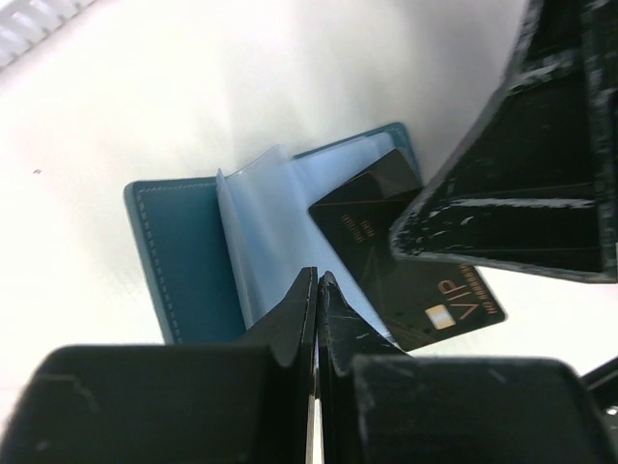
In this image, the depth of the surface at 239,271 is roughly 16.2 cm.
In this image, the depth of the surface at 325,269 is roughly 17.7 cm.
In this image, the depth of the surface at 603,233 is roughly 10.3 cm.
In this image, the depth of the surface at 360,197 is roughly 16.4 cm.
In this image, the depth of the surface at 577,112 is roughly 10.2 cm.
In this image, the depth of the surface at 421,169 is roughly 18.3 cm.
